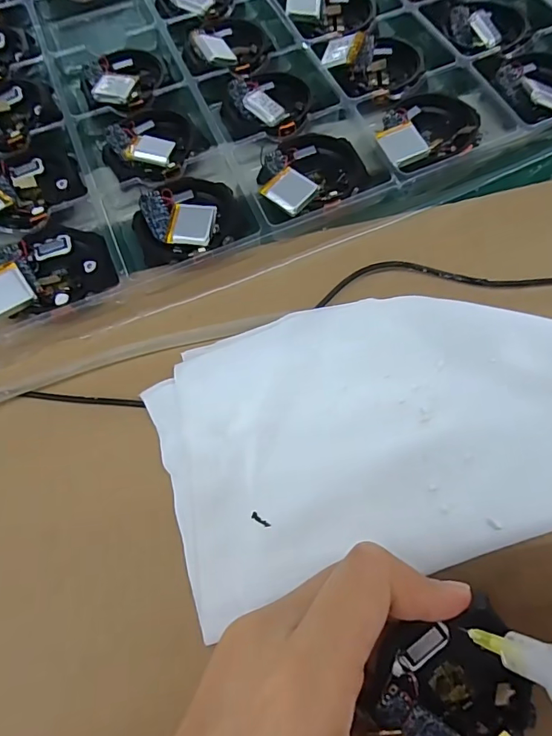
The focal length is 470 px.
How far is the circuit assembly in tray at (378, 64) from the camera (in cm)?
26.6
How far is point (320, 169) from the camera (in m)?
0.235
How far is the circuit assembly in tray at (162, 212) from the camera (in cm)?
23.5
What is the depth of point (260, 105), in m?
0.251
